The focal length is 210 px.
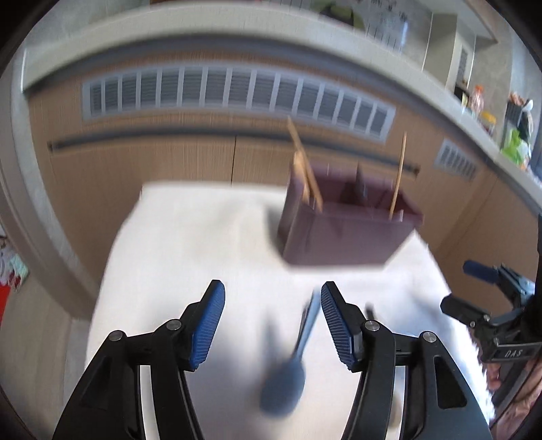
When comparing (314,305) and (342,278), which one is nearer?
(314,305)

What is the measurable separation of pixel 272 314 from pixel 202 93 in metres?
0.327

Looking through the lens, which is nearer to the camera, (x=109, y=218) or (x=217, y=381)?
(x=217, y=381)

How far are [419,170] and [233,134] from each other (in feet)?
1.471

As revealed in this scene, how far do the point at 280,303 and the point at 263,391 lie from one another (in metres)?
0.103

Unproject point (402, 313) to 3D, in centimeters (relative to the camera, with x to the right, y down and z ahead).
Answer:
(18.3, 11.8, 23.3)

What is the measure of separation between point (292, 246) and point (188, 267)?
0.418ft

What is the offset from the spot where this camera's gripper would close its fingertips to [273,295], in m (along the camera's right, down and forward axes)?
(0.002, 0.042, 0.101)

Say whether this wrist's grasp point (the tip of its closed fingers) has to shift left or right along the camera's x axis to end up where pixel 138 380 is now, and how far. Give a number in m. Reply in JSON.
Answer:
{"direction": "left", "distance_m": 0.050}

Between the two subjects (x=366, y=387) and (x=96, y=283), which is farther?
(x=96, y=283)

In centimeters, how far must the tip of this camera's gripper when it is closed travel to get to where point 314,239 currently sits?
10.9

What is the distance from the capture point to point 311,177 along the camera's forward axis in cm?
24.5

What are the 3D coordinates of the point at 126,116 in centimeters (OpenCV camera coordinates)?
(-24.7, -19.2, 25.2)

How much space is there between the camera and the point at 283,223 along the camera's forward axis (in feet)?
0.917

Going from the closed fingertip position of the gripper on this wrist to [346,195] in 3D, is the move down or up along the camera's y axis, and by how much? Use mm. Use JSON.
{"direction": "up", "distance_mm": 82}

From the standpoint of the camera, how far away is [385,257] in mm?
276

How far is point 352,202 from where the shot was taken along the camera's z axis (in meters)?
0.272

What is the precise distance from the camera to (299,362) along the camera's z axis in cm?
17.6

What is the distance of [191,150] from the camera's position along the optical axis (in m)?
0.328

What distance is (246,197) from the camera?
362mm

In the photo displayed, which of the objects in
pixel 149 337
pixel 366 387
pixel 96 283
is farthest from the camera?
pixel 96 283

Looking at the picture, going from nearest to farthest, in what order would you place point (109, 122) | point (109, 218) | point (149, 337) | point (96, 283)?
point (149, 337) → point (109, 122) → point (109, 218) → point (96, 283)

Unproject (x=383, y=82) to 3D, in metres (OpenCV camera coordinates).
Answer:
(0.205, -0.270, 0.271)

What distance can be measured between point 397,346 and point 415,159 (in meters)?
0.489

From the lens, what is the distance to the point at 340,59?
24.3 cm

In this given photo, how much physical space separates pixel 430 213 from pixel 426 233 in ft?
0.335

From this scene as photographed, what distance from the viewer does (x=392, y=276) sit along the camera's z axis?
284mm
